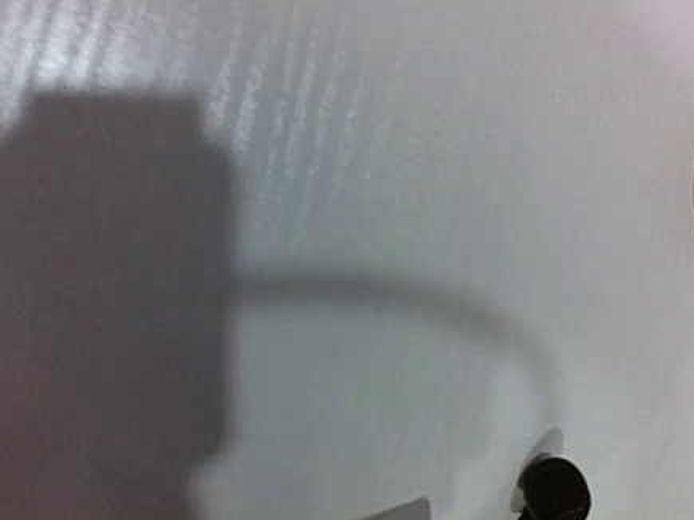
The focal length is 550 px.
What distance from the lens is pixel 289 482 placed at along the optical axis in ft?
0.290

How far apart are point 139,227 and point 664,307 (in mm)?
137

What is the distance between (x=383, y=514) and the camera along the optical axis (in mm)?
100

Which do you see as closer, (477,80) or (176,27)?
(176,27)

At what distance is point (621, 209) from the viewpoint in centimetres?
11.8

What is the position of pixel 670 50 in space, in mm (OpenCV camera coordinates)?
(85, -57, 120)

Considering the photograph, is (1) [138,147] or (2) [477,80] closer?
(1) [138,147]

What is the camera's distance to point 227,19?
2.77 inches

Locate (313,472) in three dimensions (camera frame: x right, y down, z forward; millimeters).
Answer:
(-6, 37, 90)

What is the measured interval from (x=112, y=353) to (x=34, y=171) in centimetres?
2.7

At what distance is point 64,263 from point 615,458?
0.149 meters

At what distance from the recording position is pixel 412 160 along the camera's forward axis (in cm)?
8.8

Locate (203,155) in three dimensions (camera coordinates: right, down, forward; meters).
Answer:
(-0.020, -0.014, 0.073)

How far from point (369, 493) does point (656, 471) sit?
12.2cm

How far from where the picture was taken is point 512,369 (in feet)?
0.358

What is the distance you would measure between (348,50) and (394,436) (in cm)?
6.8

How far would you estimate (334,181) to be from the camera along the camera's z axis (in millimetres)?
83

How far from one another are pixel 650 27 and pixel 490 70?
59 mm

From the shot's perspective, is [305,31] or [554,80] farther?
[554,80]

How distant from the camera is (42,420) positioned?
6.7cm

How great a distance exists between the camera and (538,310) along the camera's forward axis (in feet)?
0.359
